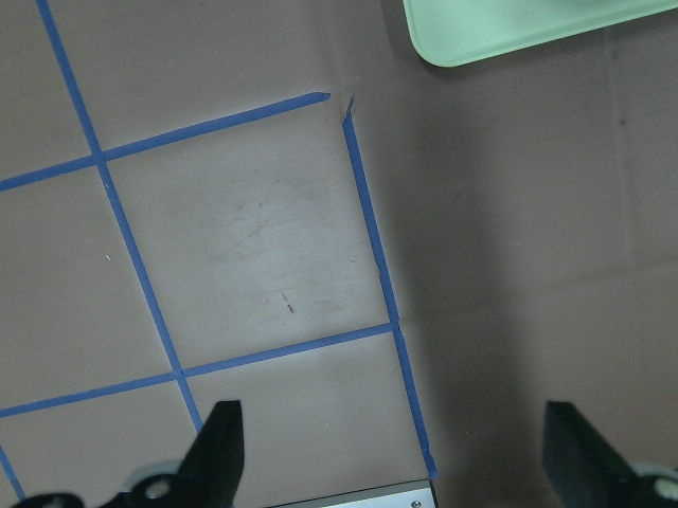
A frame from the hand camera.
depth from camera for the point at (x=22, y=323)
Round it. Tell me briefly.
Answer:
It's about 52 cm away.
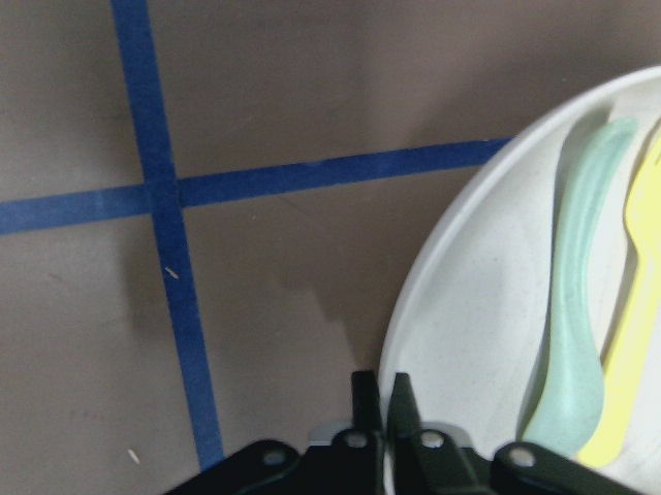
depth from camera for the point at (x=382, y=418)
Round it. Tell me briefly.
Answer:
It's about 13 cm away.
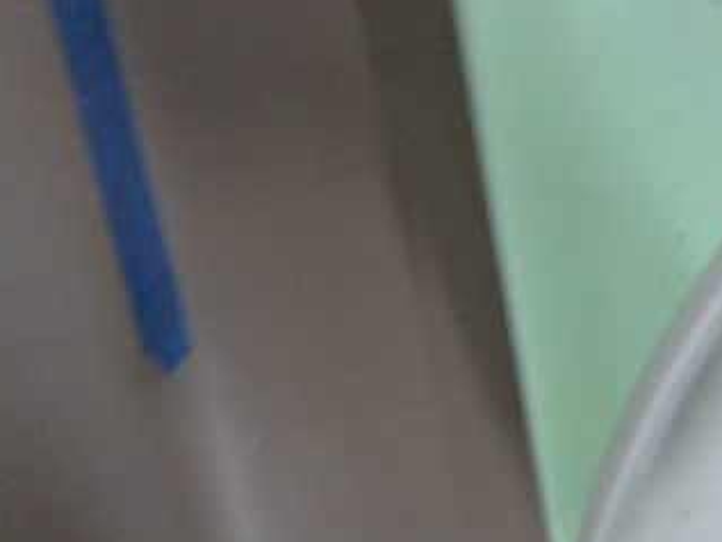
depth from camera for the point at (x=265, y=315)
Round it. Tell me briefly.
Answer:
It's about 23 cm away.
